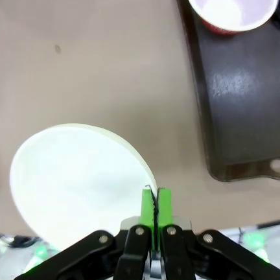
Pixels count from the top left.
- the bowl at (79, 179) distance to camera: 8 inches
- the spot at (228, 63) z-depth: 12 inches
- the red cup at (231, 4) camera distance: 11 inches
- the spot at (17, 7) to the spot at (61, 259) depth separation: 10 inches
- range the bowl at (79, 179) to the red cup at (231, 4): 12 inches
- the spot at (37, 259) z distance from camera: 25 inches
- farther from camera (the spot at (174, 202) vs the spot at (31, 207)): the spot at (174, 202)
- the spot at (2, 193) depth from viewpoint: 18 inches
